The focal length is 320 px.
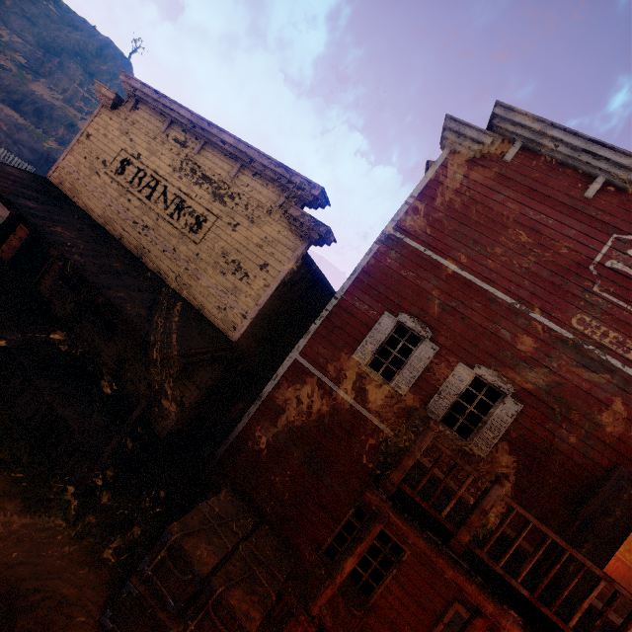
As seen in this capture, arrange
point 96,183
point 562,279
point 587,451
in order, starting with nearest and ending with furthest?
1. point 587,451
2. point 562,279
3. point 96,183

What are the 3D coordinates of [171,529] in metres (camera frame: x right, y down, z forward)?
(-2.45, 3.62, 5.35)

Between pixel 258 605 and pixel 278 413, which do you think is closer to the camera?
pixel 258 605

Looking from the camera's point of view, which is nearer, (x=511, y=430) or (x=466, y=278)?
(x=511, y=430)

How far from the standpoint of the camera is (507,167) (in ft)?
25.0

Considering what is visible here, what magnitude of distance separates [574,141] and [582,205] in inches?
56.7

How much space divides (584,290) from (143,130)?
44.4 feet

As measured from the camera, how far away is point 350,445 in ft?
24.2

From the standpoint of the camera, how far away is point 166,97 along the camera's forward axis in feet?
33.6

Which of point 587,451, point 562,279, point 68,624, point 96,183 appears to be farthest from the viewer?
point 96,183

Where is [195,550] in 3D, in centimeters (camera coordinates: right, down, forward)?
(-203, 393, 530)

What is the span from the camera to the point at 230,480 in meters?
7.93

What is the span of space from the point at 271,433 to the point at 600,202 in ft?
30.3

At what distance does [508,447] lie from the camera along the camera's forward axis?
6.59 metres

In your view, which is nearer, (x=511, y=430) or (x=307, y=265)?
(x=511, y=430)

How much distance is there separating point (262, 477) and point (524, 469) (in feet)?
19.0

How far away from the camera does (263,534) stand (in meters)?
6.66

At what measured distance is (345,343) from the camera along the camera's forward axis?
7844 mm

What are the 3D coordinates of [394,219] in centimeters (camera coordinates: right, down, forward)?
(200, -246, 807)

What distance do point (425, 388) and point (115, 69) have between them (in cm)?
6918

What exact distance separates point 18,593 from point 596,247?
12.3 meters

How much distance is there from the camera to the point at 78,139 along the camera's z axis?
11.5 metres

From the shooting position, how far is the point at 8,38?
37.5m
